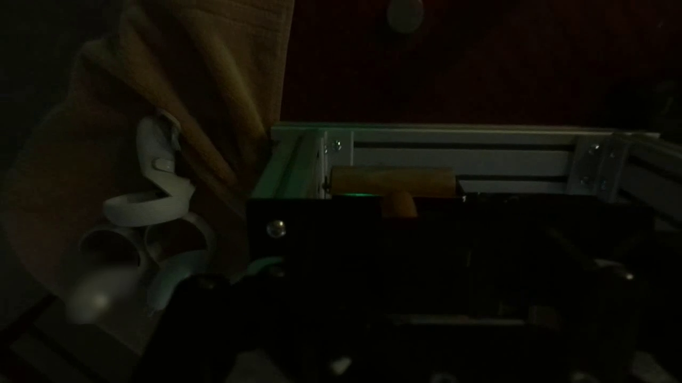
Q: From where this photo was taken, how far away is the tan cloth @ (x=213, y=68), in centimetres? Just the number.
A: 44.0
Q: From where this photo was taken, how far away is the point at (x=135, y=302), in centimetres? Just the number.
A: 58.5
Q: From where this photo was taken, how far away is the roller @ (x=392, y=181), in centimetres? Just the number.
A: 35.4
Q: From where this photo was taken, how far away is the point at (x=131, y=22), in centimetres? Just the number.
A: 44.7
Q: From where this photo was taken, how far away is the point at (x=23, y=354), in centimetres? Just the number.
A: 130.9
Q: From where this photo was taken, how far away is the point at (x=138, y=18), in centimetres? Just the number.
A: 44.5
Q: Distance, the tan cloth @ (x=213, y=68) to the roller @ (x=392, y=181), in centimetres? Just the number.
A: 24.6
